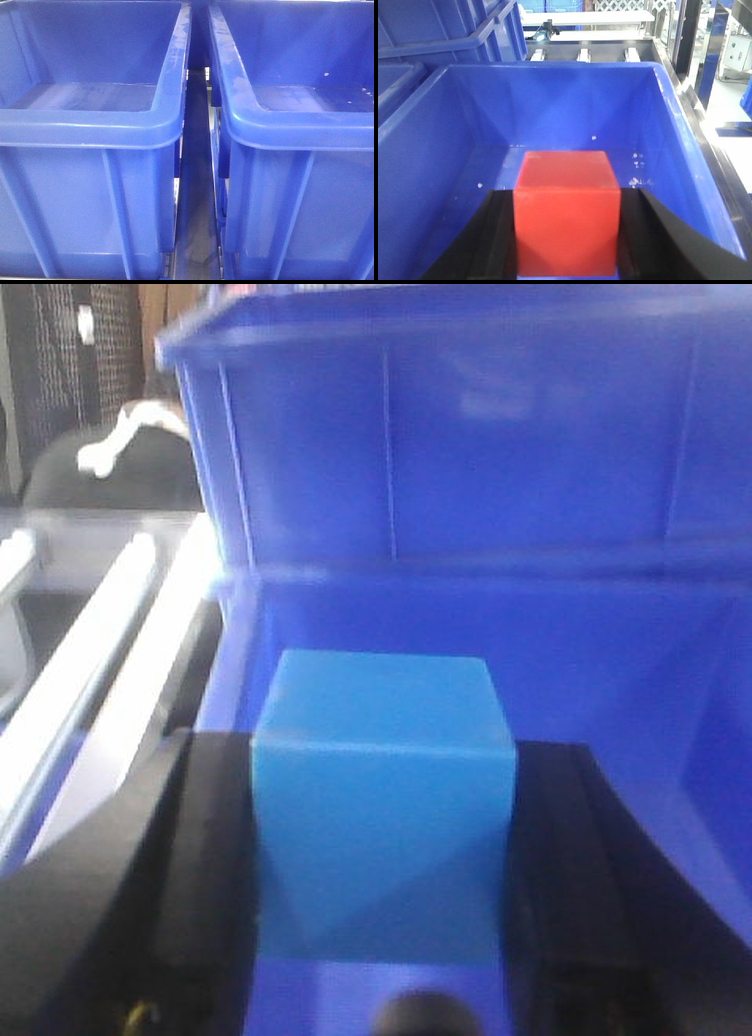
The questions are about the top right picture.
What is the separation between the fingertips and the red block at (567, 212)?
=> 2.3cm
